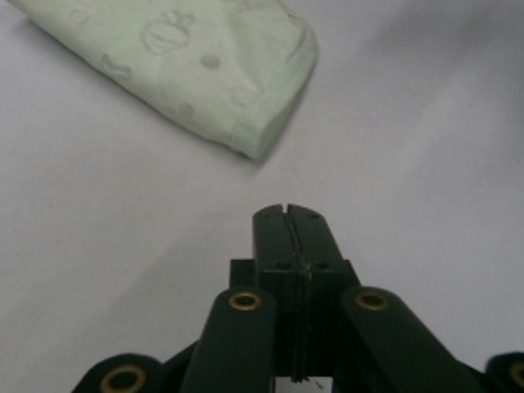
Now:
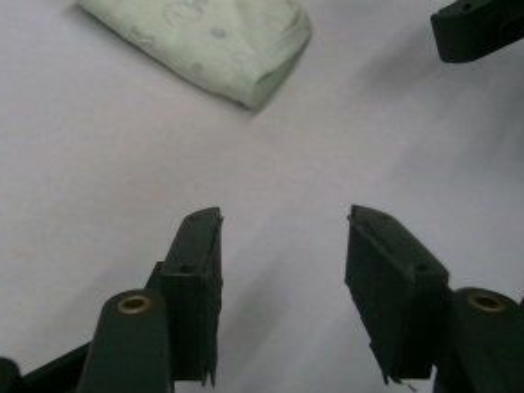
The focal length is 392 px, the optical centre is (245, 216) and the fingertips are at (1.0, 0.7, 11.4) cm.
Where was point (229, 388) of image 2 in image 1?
out of view
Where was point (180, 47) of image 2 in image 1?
[164, 82]
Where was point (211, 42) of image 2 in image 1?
[203, 75]
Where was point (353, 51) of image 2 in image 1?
[369, 76]
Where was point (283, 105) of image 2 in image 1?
[293, 153]
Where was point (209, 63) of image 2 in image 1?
[202, 105]
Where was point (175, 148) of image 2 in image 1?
[165, 218]
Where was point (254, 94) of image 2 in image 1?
[260, 145]
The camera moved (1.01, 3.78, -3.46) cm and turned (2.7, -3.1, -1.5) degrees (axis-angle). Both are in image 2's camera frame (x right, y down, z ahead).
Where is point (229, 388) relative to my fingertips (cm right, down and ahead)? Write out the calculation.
In image 1: out of view, so can't triangulate
Depth ~ 12.2 cm
Right of the camera = (x - centre x) * depth / focal length = (229 - 245) * 12.2 / 392 = -0.5 cm
Down from the camera = (y - centre y) * depth / focal length = (388 - 216) * 12.2 / 392 = 5.4 cm
Offset = (right, down, depth) - fingertips = (-0.5, 5.4, 12.2) - (1.0, 0.7, 11.4) = (-1.5, 4.7, 0.8) cm
Between the fingers? no
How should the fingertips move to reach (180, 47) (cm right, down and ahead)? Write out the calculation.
In image 1: (164, 82)
Lens distortion: small
Without the rotation = (164, 82) rotated by (-2.7, 3.1, 1.5) degrees = (190, 102)
Disparity in y = 102 - 47 = 55 px
Pixels from centre = 102 - 216 = -114 px
Depth = (focal length * move down - pixels from centre * move ahead) / disparity = (392 * 3.78 - (-114) * (-3.46)) / 55 = (1481.76 - 394.44) / 55 = 1087.32 / 55 = 19.8 cm
Right of the camera = (x - centre x) * depth / focal length = (180 - 245) * 19.8 / 392 = -3.3 cm
Down from the camera = (y - centre y) * depth / focal length = (47 - 216) * 19.8 / 392 = -8.5 cm
Offset = (right, down, depth) - fingertips = (-3.3, -8.5, 19.8) - (1.0, 0.7, 11.4) = (-4.3, -9.2, 8.4) cm
Between the fingers? no
